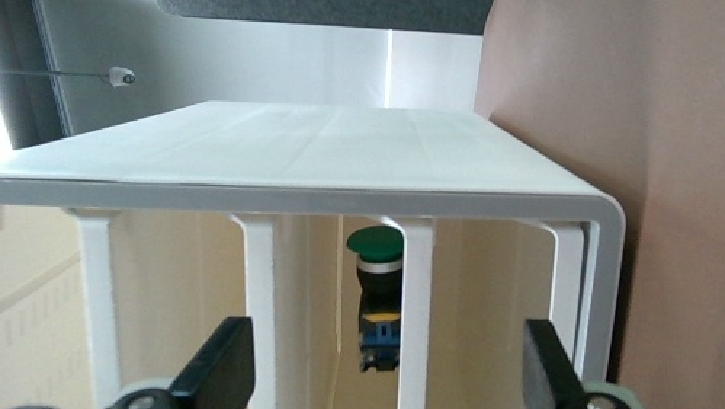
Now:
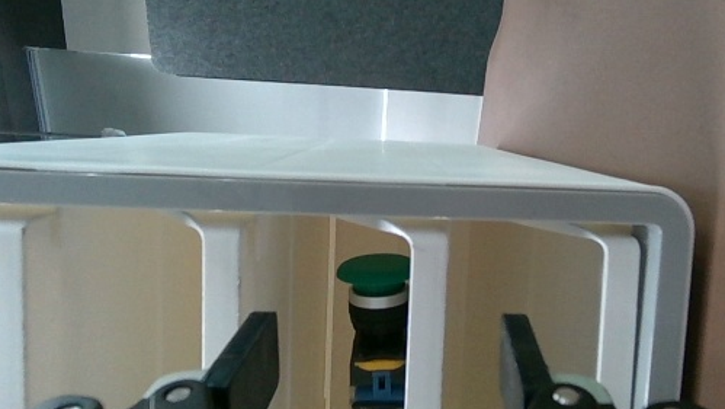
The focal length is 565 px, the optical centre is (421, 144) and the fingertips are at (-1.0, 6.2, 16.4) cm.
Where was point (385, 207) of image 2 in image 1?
[383, 208]
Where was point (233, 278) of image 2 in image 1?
[268, 261]
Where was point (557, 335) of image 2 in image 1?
[521, 299]
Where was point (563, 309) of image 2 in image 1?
[526, 279]
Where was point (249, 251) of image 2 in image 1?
[279, 237]
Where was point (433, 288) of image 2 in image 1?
[422, 269]
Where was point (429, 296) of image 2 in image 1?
[418, 275]
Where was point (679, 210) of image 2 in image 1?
[614, 210]
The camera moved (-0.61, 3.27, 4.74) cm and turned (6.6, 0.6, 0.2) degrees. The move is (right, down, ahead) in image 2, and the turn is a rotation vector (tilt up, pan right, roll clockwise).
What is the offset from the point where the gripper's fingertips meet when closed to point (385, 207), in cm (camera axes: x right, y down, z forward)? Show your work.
Same point in image 1: (383, 208)
Lens distortion: small
Corrected for the turn = (383, 208) rotated by (-6.6, -0.6, -0.2) degrees = (377, 275)
Parallax in y = 275 - 207 = 68 px
Pixels from centre = 275 - 144 = 131 px
Depth = (focal length * move down - pixels from centre * move ahead) / parallax = (565 * 3.27 - 131 * 4.74) / 68 = (1847.55 - 620.94) / 68 = 1226.61 / 68 = 18.0 cm
Right of the camera = (x - centre x) * depth / focal length = (385 - 421) * 18.0 / 565 = -1.1 cm
Down from the camera = (y - centre y) * depth / focal length = (207 - 144) * 18.0 / 565 = 2.0 cm
Offset = (right, down, depth) - fingertips = (-1.1, 2.0, 18.0) - (-1.0, 6.2, 16.4) = (-0.1, -4.2, 1.6) cm
Between the fingers? no
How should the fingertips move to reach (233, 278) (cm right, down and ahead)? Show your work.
Same point in image 1: (268, 261)
Lens distortion: small
Corrected for the turn = (268, 261) rotated by (-6.6, -0.6, -0.2) degrees = (257, 332)
Parallax in y = 332 - 278 = 54 px
Pixels from centre = 332 - 144 = 188 px
Depth = (focal length * move down - pixels from centre * move ahead) / parallax = (565 * 3.27 - 188 * 4.74) / 54 = (1847.55 - 891.12) / 54 = 956.43 / 54 = 17.7 cm
Right of the camera = (x - centre x) * depth / focal length = (233 - 421) * 17.7 / 565 = -5.9 cm
Down from the camera = (y - centre y) * depth / focal length = (278 - 144) * 17.7 / 565 = 4.2 cm
Offset = (right, down, depth) - fingertips = (-5.9, 4.2, 17.7) - (-1.0, 6.2, 16.4) = (-4.9, -2.0, 1.3) cm
Between the fingers? no
